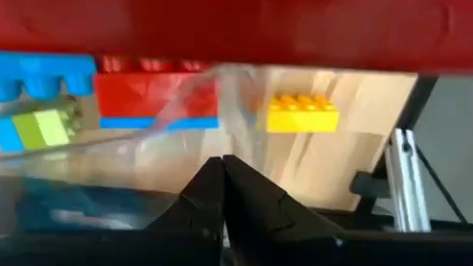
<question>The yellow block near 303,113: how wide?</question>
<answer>Around 33 mm.</answer>
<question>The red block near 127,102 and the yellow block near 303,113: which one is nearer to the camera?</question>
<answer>The red block.</answer>
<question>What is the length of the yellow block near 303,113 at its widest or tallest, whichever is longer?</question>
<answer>Around 63 mm.</answer>
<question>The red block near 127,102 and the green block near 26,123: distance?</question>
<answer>Around 98 mm.</answer>
